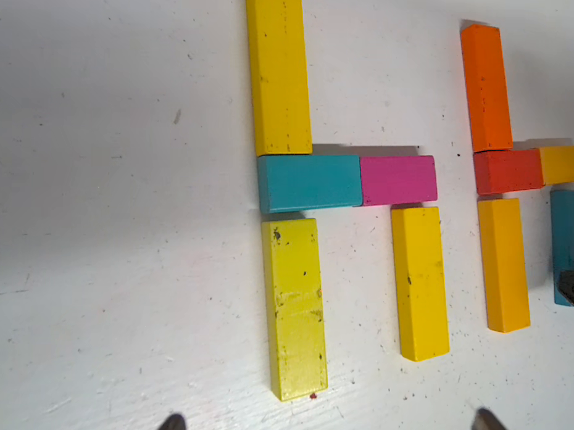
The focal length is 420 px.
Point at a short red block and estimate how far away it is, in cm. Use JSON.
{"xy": [507, 169], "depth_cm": 30.9}
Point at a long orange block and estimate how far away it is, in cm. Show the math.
Location: (478, 38)
Opposite edges: (479, 24), (493, 149)
Apparent span = √((493 - 479)² + (149 - 24)²) = 126 px
Actual span ≈ 8.8 cm
Distance from the camera = focal length × actual span / apparent span = 420 × 8.8 / 126 = 29.3 cm
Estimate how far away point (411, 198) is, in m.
0.263
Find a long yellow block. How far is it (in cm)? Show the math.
Location: (416, 221)
Opposite edges: (396, 285), (444, 282)
Apparent span = √((444 - 396)² + (285 - 282)²) = 48 px
Actual span ≈ 3.2 cm
Distance from the camera = focal length × actual span / apparent span = 420 × 3.2 / 48 = 28.0 cm
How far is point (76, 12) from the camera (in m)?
0.197
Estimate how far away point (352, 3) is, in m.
0.271
